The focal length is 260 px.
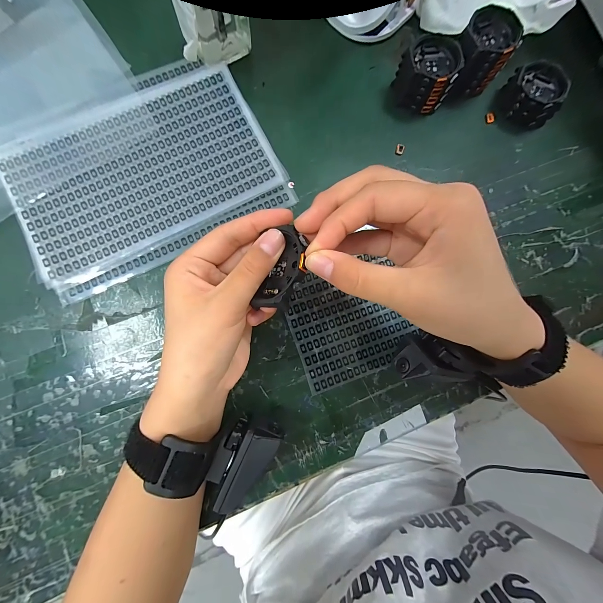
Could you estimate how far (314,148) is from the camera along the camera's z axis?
26.1 centimetres

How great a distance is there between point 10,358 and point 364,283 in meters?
0.299

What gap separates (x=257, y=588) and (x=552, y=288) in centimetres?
52.2

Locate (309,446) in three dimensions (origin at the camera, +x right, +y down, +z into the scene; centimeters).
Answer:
(0.7, 12.9, 23.0)

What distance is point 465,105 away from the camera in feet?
0.935

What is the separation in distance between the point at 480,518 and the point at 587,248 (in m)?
0.309

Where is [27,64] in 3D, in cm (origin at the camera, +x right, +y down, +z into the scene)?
(-26.1, -22.6, 24.7)

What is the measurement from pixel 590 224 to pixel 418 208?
0.970ft

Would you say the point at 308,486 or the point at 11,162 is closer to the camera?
the point at 11,162

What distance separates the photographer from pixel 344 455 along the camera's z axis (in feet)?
0.754

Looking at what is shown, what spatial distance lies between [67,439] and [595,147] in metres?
0.605

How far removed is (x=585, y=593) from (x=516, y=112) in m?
0.416

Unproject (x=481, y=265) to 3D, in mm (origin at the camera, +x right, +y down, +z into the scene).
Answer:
(85, -17, 123)

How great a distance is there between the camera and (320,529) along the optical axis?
1.095 ft

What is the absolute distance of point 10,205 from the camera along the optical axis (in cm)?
22.6

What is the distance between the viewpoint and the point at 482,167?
0.275 m

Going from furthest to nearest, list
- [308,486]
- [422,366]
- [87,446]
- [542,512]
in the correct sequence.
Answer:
1. [542,512]
2. [308,486]
3. [87,446]
4. [422,366]

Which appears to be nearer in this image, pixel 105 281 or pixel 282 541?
pixel 105 281

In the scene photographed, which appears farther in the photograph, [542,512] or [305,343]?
[542,512]

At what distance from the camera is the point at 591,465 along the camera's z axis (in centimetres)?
22.6

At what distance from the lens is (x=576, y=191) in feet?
0.913

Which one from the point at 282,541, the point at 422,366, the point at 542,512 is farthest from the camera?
the point at 542,512

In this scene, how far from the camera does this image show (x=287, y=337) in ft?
0.784
